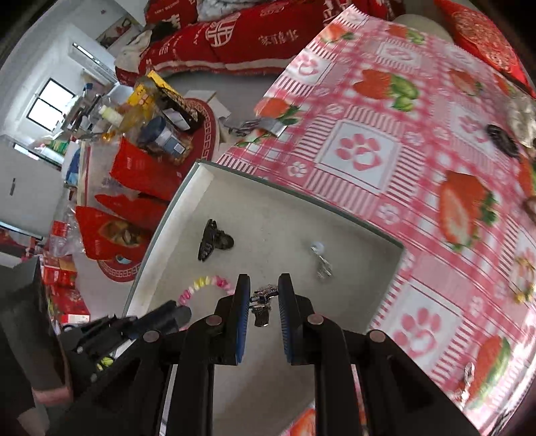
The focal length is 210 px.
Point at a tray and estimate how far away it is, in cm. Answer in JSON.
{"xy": [369, 241], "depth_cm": 14.1}
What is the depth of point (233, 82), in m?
1.09
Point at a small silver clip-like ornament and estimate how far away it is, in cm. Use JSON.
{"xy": [263, 304], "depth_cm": 12.3}
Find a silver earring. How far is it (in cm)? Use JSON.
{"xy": [322, 260], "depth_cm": 16.1}
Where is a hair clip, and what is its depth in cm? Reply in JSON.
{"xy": [213, 240], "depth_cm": 19.3}
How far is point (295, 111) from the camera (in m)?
0.22
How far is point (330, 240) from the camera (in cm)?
16.2
